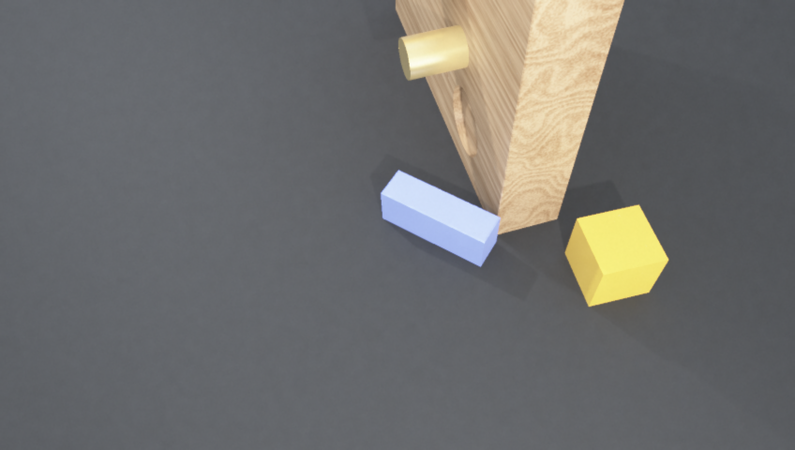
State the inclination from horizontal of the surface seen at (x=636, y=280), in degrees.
90
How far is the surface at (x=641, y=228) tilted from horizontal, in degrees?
0
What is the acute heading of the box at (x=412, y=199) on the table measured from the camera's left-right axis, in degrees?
31
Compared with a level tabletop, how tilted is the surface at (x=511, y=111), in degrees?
89
